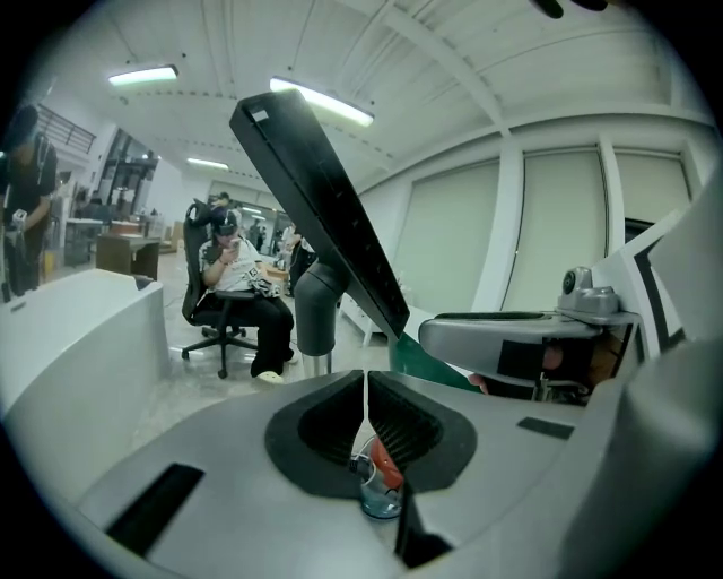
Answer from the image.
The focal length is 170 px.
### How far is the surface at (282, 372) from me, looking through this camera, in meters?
1.182 m

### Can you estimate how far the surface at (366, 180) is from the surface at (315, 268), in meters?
4.307 m

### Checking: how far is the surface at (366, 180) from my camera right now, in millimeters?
3660 mm

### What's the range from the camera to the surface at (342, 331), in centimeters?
227.4 cm

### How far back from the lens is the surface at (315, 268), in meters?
0.141 m

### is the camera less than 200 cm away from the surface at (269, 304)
yes

